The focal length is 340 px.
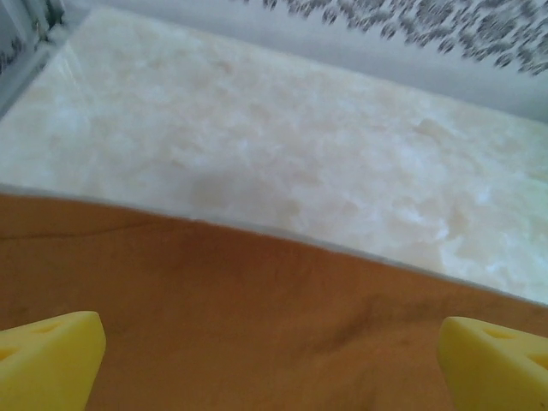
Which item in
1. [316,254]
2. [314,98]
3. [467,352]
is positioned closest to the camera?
[467,352]

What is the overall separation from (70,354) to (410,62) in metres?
0.381

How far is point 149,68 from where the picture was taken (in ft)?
1.040

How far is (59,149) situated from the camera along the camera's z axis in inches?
10.33

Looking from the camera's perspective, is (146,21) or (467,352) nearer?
(467,352)

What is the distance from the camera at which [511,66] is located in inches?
13.12

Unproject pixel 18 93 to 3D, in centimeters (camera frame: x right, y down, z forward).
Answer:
(-22.3, -10.2, 29.7)

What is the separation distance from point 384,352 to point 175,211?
17.4 centimetres

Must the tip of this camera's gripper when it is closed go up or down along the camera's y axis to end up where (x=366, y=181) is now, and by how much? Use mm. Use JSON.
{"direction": "up", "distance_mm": 58}

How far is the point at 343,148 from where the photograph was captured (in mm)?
303

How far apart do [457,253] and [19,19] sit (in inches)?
18.89

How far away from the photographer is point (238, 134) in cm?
29.4

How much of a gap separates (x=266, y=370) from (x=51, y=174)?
0.688ft

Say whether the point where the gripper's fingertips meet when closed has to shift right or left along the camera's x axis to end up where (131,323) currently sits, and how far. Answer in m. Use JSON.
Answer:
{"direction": "left", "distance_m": 0.083}

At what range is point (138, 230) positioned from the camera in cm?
23.0

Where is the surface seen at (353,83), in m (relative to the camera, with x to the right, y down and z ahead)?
(0.088, -0.129, 0.347)

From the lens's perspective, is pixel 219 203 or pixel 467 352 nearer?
pixel 467 352

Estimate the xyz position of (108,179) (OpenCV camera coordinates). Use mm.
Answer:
(-122, -22, 256)

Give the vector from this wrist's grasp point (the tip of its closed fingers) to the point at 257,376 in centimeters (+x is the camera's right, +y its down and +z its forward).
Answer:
(-0.7, 6.4, 10.2)

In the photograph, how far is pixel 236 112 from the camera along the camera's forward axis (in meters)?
0.306

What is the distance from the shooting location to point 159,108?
0.296 m

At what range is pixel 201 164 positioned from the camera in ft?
0.900

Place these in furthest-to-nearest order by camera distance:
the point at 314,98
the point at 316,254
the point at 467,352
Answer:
the point at 314,98 > the point at 316,254 > the point at 467,352

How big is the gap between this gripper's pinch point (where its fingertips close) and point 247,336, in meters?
0.121

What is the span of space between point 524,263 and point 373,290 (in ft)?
0.466

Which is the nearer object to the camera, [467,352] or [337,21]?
[467,352]

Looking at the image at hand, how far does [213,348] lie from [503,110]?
0.388m
